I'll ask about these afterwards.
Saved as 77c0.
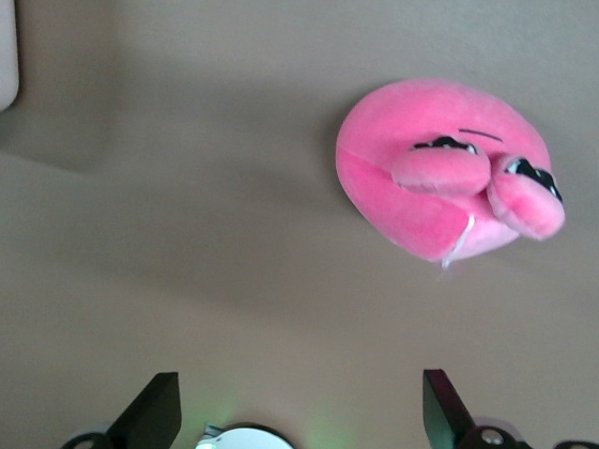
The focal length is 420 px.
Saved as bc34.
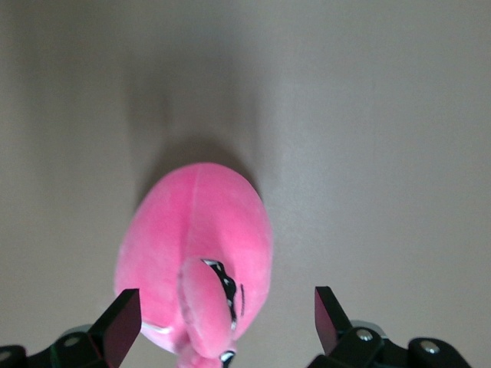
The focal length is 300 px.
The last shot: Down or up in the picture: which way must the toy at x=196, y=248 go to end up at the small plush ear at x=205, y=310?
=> down
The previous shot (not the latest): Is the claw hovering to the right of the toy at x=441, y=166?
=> no
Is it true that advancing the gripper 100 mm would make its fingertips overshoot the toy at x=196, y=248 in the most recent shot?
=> yes
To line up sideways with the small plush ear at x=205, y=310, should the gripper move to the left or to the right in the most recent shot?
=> left
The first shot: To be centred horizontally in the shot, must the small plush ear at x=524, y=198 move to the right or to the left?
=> left
